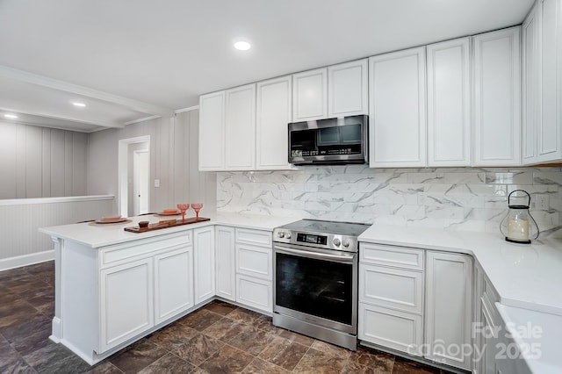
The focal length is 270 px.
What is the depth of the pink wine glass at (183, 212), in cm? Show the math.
Edges: (183, 203), (183, 220)
True span ≈ 17.7 cm
Apparent span = 220 - 203 = 17 px
Distance = focal length · true span / apparent span = 270 · 17.7 / 17 = 281.1 cm
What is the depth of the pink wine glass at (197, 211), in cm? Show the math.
Edges: (197, 203), (197, 219)
True span ≈ 17.2 cm
Apparent span = 219 - 203 = 16 px
Distance = focal length · true span / apparent span = 270 · 17.2 / 16 = 290.2 cm
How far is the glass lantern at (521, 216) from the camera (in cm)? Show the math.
Edges: (519, 188), (519, 243)
True span ≈ 39.3 cm
Apparent span = 243 - 188 = 55 px
Distance = focal length · true span / apparent span = 270 · 39.3 / 55 = 192.9 cm
